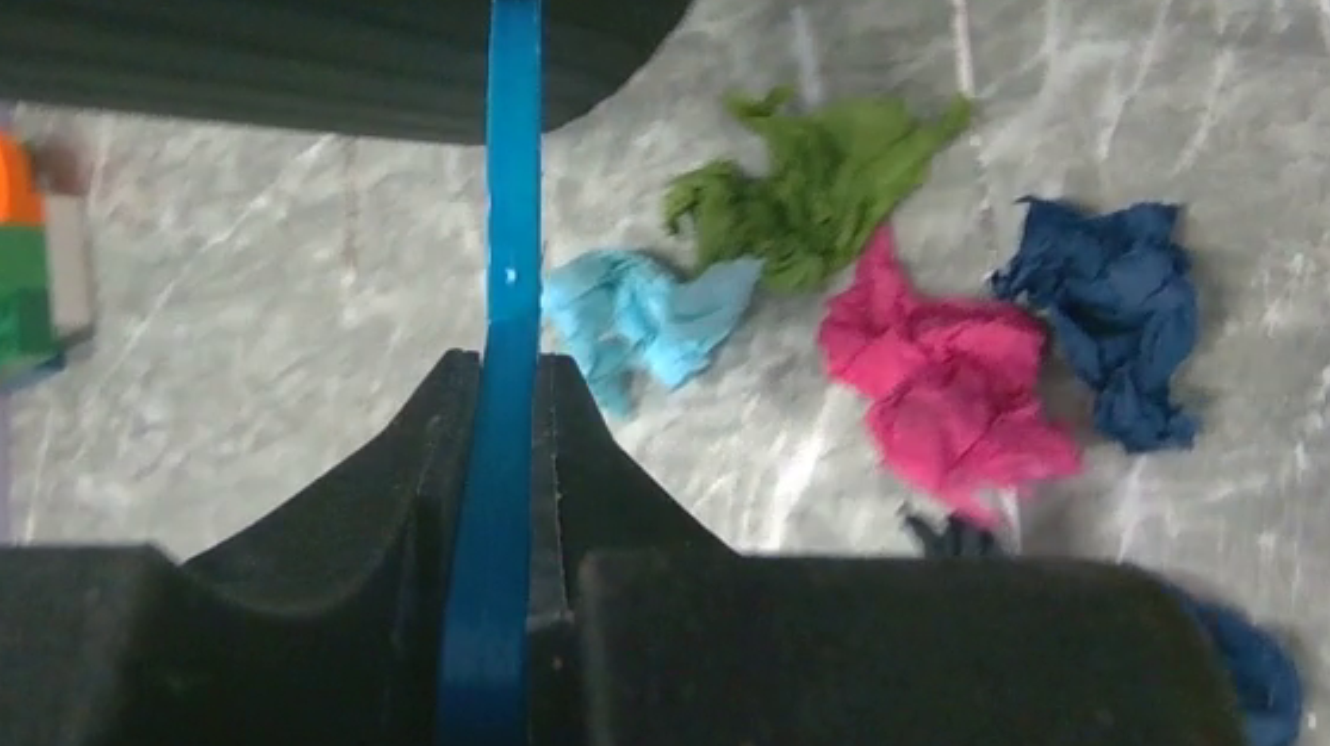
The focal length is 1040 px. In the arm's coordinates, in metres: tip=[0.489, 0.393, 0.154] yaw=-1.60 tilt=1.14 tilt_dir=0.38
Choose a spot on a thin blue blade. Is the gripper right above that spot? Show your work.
Thin blue blade: pixel (477, 744)
Spot straight below the gripper: (875, 370)
Offset right in the picture ≈ 0.034 m, ignoring height (the point only appears left of the landing spot because of the viewpoint)
Offset up in the picture ≈ -0.033 m
Picture right, in the arm's axes = (cos(yaw), sin(yaw)) = (cos(-1.60), sin(-1.60)) = (-0.029, -1.000)
Picture up, in the arm's axes = (-sin(yaw), cos(yaw)) = (1.000, -0.029)
Move = offset right · picture right + offset up · picture up = 0.034 · (-0.029, -1.000) + (-0.033) · (1.000, -0.029) = (-0.034, -0.033) m
Goal = tip + move = (0.489, 0.393) + (-0.034, -0.033) = (0.455, 0.360) m
Length of the move = √((-0.034)² + (-0.033)²) = 0.047 m
Lined up (within 0.02 m)? 0.047 ≥ 0.02, so no
